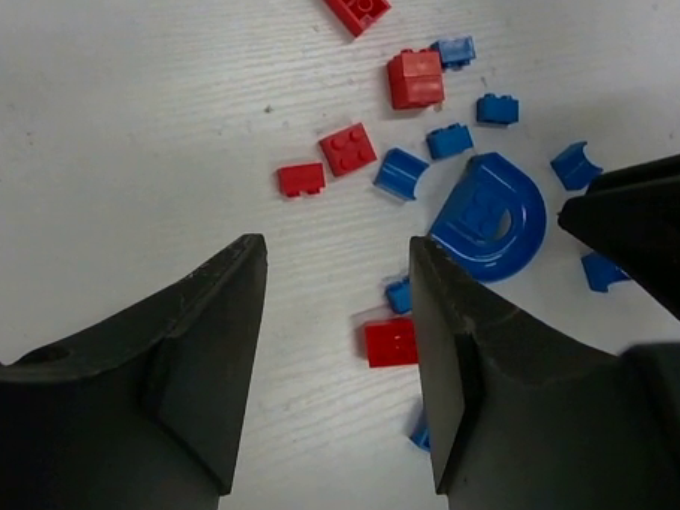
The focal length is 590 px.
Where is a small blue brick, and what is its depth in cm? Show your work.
Pixel: (452, 139)
Opposite edges: (429, 147), (469, 134)
Apparent span = sqrt((469 - 429)^2 + (147 - 134)^2) = 42 px
Real span: about 1.8 cm
Depth = focal length * real span / apparent span = 590 * 1.8 / 42 = 25.3 cm
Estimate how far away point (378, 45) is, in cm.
23.6
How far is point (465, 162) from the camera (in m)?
0.245
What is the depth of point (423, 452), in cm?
23.1
